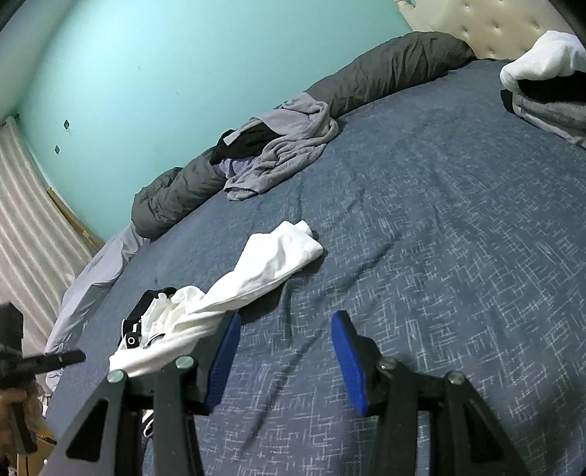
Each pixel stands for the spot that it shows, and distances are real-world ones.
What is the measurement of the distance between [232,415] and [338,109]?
965mm

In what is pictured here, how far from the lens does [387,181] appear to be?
363mm

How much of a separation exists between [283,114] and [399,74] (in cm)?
50.6

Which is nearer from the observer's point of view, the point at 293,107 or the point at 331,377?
the point at 331,377

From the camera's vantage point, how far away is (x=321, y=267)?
0.984ft

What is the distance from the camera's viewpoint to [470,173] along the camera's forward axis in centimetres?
26.0

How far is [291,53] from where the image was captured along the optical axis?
3.365ft

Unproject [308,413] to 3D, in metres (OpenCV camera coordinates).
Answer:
(0.014, 0.141, 0.157)

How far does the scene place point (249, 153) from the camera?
0.909m

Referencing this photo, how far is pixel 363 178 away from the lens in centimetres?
41.3

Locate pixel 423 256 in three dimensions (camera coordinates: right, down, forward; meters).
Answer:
(0.134, 0.017, 0.222)

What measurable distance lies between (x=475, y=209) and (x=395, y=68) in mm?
848

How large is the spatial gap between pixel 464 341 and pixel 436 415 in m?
0.114

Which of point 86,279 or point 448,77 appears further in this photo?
point 86,279

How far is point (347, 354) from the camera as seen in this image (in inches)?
3.35

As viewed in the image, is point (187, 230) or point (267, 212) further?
point (187, 230)

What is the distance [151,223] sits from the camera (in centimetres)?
107.1

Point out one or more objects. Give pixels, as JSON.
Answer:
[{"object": "striped curtain", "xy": [12, 241]}]
